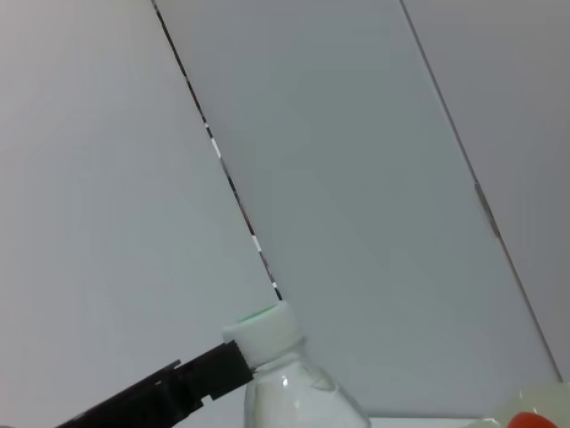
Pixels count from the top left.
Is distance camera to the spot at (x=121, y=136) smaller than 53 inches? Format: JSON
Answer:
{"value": true}
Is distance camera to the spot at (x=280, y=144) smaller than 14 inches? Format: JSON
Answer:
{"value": false}
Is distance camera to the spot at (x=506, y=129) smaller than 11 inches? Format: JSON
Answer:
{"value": false}
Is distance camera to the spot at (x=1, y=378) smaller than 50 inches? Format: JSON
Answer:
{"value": true}
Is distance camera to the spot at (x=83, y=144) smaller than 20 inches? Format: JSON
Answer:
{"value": false}
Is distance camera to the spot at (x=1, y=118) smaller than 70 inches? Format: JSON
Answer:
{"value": true}
